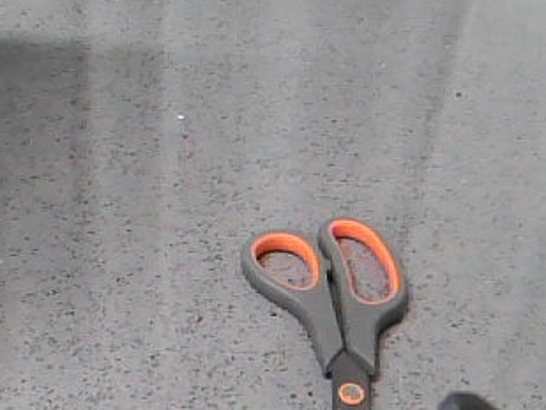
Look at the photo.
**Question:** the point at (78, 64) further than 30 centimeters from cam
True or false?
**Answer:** True.

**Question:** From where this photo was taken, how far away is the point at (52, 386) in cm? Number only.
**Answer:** 35.6

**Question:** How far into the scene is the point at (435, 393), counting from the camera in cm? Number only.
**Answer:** 37.6

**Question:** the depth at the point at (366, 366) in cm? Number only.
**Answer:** 37.4

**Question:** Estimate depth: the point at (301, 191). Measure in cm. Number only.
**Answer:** 48.6

